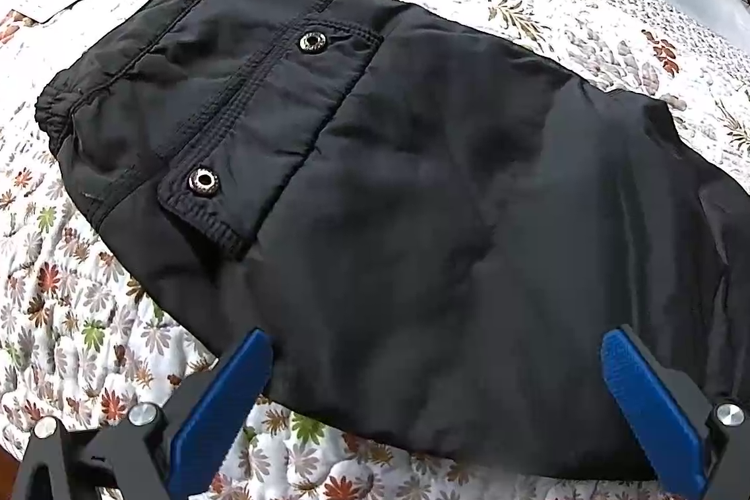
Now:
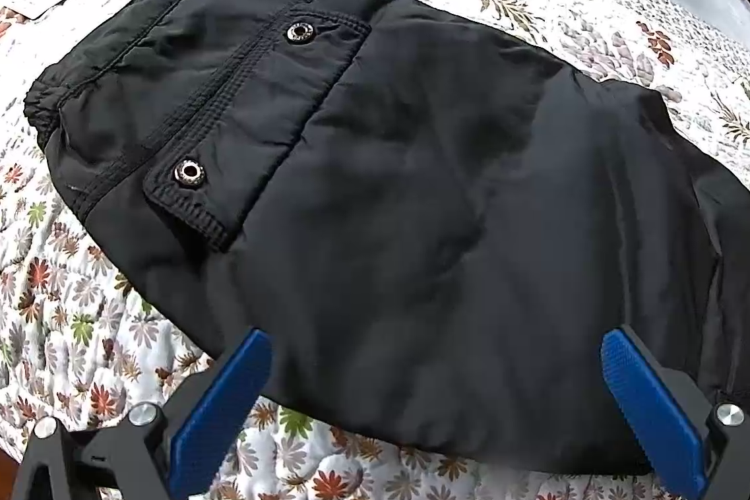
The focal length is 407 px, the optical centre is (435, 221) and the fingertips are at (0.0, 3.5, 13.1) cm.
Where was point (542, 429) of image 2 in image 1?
[553, 438]
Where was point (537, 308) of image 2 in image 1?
[548, 318]
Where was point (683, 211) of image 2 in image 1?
[691, 221]
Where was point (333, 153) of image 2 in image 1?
[347, 163]
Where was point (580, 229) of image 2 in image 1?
[591, 240]
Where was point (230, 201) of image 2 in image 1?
[244, 210]
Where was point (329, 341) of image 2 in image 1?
[345, 351]
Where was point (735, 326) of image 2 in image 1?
[741, 336]
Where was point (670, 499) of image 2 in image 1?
out of view
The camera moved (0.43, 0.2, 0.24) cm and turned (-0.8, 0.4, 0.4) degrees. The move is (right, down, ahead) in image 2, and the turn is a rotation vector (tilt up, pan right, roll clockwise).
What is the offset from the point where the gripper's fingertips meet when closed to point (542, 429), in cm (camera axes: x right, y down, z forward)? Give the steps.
In image 1: (553, 438)
Lens distortion: too large to triangulate
Estimated depth: about 14.2 cm
Right of the camera: about 4.2 cm
Down from the camera: about 8.2 cm
Offset = (right, down, depth) - fingertips = (4.2, 8.2, 14.2) - (0.0, 3.5, 13.1) = (4.2, 4.7, 1.1) cm
Between the fingers? no
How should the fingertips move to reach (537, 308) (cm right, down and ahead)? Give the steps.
In image 1: (548, 318)
Lens distortion: small
Without the rotation = (548, 318) rotated by (0.8, -0.4, -0.4) degrees = (545, 311)
Disparity in x = 545 - 537 = 8 px, too small to triangulate
Estimated depth: about 16.4 cm
Right of the camera: about 4.3 cm
Down from the camera: about 3.6 cm
Offset = (right, down, depth) - fingertips = (4.3, 3.6, 16.4) - (0.0, 3.5, 13.1) = (4.3, 0.1, 3.3) cm
Between the fingers? no
